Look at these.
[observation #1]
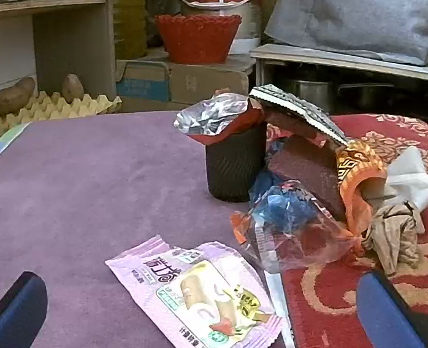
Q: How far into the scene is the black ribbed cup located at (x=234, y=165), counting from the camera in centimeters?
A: approximately 34.2 cm
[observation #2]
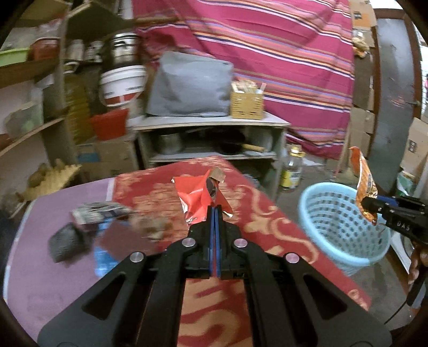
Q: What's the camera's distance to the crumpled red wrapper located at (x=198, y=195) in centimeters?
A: approximately 14.8 cm
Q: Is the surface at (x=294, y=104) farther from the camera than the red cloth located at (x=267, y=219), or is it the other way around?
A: the surface at (x=294, y=104)
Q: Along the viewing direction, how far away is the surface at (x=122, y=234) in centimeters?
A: approximately 20.5 cm
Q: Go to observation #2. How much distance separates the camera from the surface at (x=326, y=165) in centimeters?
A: approximately 142.0 cm
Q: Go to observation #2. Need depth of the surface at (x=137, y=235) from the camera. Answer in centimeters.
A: approximately 21.7 cm
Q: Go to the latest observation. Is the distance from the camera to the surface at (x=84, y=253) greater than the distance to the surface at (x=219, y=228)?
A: yep
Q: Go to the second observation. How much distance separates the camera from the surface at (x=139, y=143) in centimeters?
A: approximately 75.3 cm
